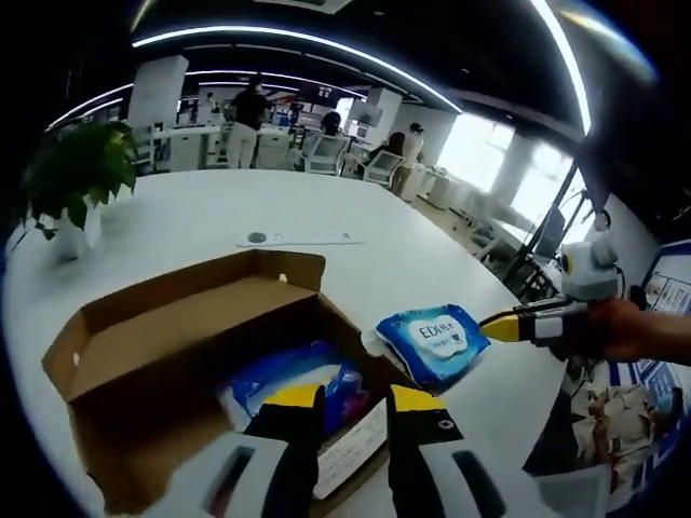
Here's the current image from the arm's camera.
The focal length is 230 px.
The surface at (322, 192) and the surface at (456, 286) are 55 centimetres apart.
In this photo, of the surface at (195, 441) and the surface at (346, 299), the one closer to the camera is the surface at (195, 441).
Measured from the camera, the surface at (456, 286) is 53 centimetres away.
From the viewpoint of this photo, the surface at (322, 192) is 76 centimetres away.
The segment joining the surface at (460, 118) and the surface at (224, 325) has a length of 553 centimetres.
